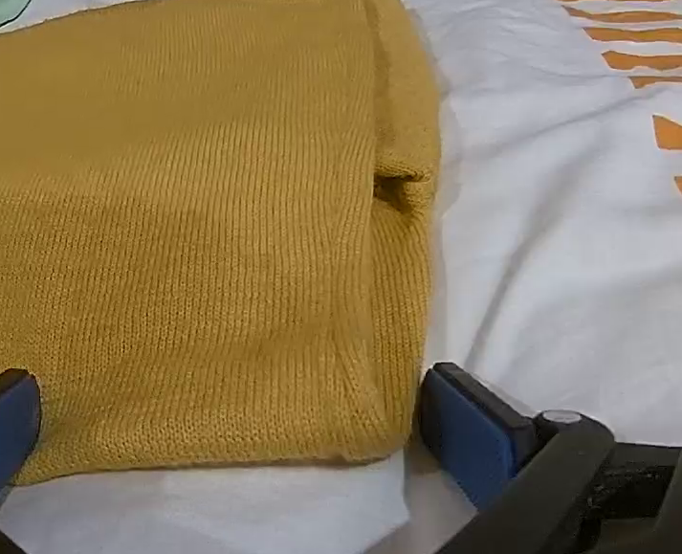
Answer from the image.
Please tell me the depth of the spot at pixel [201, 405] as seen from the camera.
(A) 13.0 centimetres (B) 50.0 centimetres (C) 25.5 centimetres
(A) 13.0 centimetres
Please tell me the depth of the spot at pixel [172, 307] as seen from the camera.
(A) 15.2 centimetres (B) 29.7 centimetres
(A) 15.2 centimetres
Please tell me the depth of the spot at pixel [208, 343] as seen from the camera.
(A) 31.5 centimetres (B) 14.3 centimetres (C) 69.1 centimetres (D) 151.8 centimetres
(B) 14.3 centimetres
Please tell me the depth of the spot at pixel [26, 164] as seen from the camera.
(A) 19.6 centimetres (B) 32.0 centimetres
(A) 19.6 centimetres
